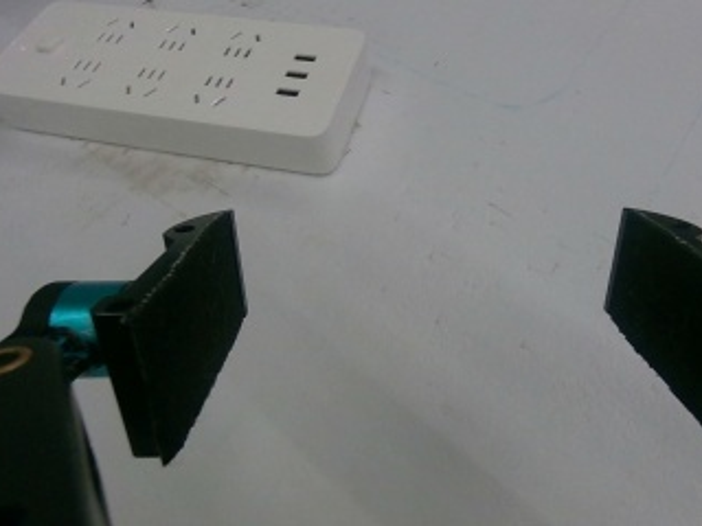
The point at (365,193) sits 25.0 cm from the camera.
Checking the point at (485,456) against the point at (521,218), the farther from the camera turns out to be the point at (521,218).
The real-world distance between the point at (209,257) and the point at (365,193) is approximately 16.1 cm.
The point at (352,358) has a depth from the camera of 20.6 cm.
